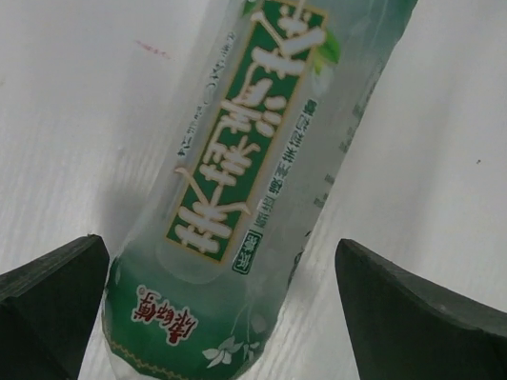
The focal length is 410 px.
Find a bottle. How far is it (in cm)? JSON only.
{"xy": [205, 261], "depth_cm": 12.9}
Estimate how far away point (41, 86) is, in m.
0.182
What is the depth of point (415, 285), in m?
0.098
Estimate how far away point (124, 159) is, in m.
0.187
